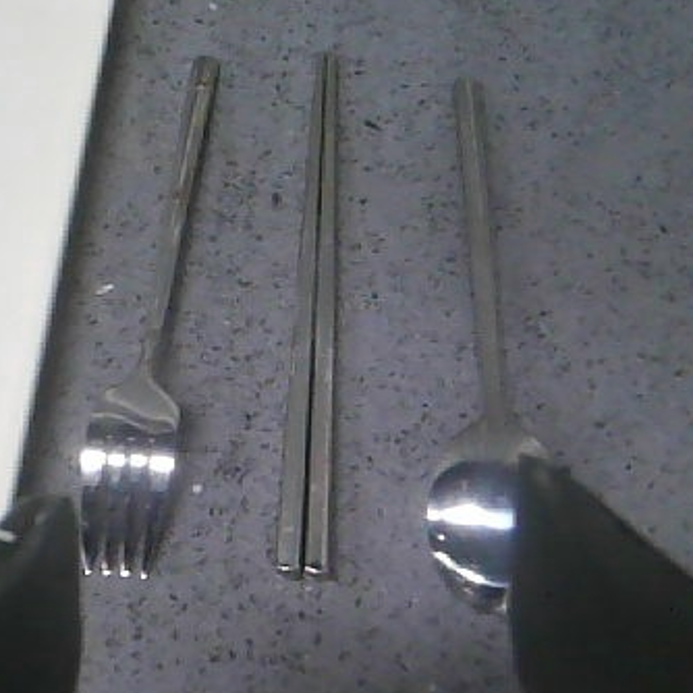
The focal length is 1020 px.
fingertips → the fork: 17 centimetres
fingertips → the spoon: 16 centimetres
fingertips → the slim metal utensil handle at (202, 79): 26 centimetres
